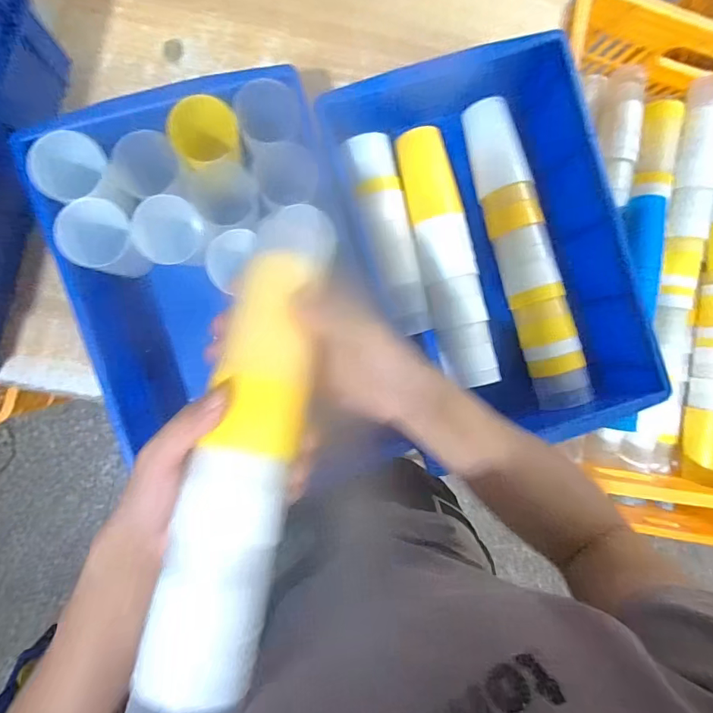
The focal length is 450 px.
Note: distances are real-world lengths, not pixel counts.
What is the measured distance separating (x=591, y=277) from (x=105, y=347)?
20.87 inches

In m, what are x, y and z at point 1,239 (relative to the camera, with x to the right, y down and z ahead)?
(-0.366, -0.121, 0.464)

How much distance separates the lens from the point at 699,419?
2.360ft

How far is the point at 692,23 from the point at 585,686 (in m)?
0.79

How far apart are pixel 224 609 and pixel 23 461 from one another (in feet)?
4.08

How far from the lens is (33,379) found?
0.51 meters

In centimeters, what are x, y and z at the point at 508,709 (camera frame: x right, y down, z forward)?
(6.8, 15.8, 20.1)

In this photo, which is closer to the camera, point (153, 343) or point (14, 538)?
point (153, 343)

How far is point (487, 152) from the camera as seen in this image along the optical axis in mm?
519

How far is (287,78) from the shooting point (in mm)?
439

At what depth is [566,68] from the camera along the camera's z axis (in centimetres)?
47.7

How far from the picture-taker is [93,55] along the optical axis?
52.2 cm

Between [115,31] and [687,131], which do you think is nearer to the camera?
[115,31]

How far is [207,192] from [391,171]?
0.20 meters

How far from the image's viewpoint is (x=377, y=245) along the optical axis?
500 millimetres

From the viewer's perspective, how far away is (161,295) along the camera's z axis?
0.52 m

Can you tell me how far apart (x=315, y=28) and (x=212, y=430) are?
55.6cm

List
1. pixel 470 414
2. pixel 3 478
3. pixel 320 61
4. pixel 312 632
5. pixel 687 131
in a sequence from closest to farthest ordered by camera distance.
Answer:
pixel 312 632 < pixel 470 414 < pixel 320 61 < pixel 687 131 < pixel 3 478

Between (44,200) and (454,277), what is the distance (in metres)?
0.42

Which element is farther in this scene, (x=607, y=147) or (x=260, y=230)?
(x=607, y=147)

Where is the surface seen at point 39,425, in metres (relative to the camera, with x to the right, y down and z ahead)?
(-0.839, 0.184, 1.188)

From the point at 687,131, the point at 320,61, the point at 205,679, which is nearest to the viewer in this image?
the point at 205,679

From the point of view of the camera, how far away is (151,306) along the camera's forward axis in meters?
0.51
